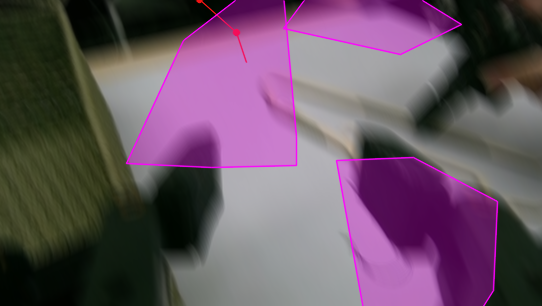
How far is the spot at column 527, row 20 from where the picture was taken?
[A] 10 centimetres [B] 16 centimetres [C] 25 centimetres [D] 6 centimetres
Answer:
[C]
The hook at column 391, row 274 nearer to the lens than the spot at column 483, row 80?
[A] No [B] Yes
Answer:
[B]
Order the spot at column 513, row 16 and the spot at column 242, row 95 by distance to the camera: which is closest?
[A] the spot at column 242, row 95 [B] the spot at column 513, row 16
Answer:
[B]
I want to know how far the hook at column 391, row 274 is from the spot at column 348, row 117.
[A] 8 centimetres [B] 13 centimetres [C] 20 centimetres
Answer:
[C]
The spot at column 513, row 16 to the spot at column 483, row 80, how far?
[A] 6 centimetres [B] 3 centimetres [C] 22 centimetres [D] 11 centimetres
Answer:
[A]
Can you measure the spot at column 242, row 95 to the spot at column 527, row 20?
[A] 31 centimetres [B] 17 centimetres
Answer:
[A]
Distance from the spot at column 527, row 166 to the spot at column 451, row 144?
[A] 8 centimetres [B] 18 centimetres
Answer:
[A]
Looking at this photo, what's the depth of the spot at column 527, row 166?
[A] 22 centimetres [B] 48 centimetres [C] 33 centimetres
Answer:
[C]
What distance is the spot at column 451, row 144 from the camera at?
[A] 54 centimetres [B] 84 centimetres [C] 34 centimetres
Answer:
[C]
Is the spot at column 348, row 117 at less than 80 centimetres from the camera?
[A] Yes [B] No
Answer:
[A]
